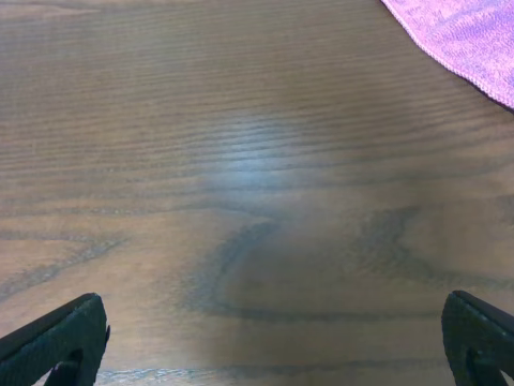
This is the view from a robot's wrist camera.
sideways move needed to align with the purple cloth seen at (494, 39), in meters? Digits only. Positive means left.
-0.145
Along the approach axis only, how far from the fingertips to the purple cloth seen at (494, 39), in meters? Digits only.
0.173
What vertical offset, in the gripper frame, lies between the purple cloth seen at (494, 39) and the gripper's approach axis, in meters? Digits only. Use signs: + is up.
0.068
